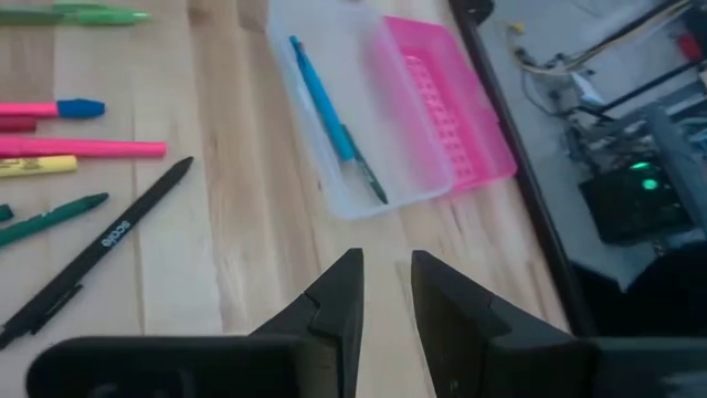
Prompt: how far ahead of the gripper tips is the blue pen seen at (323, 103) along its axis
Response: 246 mm

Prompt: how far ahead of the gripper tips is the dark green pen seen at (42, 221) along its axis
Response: 83 mm

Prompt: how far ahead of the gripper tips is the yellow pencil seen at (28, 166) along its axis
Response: 98 mm

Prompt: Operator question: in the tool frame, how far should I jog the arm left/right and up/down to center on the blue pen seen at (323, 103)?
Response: 41 mm to the left, 24 mm up

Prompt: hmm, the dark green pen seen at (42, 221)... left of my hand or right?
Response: Left

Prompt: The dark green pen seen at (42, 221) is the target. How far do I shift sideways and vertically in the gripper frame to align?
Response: 183 mm to the left, 24 mm down

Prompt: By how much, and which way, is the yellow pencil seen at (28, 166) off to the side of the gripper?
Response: 195 mm to the left

